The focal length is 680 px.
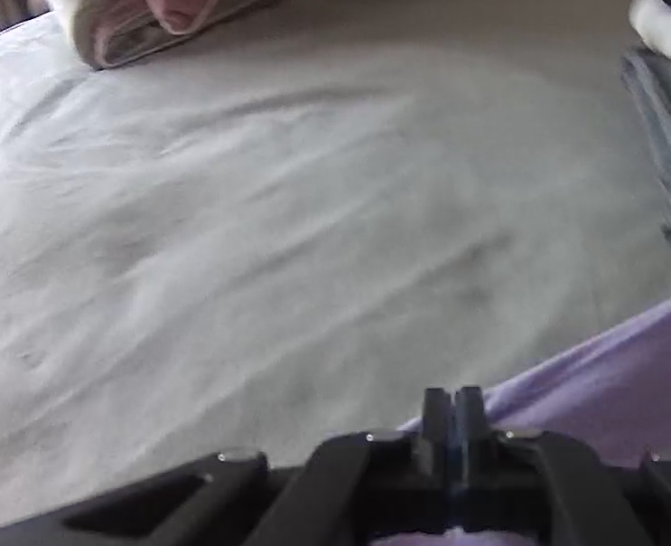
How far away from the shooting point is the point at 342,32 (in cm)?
54.2

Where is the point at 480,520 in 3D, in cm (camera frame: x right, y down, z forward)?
(2.1, 3.9, 9.8)

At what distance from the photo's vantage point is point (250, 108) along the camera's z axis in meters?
0.452

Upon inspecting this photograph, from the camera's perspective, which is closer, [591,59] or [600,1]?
[591,59]

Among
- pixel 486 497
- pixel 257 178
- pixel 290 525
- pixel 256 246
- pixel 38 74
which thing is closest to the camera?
pixel 290 525

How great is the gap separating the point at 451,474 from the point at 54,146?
490 mm

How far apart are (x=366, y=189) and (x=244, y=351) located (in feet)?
0.365

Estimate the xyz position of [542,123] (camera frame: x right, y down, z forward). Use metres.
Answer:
(0.109, -0.079, 0.340)

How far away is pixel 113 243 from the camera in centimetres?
35.3

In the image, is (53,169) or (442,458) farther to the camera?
(53,169)

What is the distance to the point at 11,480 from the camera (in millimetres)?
232

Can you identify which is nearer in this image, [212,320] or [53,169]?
[212,320]

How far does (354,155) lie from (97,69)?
0.446m

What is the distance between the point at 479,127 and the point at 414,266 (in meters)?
0.118

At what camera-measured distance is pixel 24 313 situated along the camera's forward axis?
1.060 feet

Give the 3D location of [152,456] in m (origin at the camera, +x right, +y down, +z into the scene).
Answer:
(-0.066, 0.064, 0.226)

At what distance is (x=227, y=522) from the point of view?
0.082 m

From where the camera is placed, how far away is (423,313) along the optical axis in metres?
0.252

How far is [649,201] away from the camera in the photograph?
0.271 m

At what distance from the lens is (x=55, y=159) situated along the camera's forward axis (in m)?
0.477

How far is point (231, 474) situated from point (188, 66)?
1.808ft

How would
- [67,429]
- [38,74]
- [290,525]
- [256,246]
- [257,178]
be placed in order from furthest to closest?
[38,74], [257,178], [256,246], [67,429], [290,525]

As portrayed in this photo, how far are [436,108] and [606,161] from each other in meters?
0.114
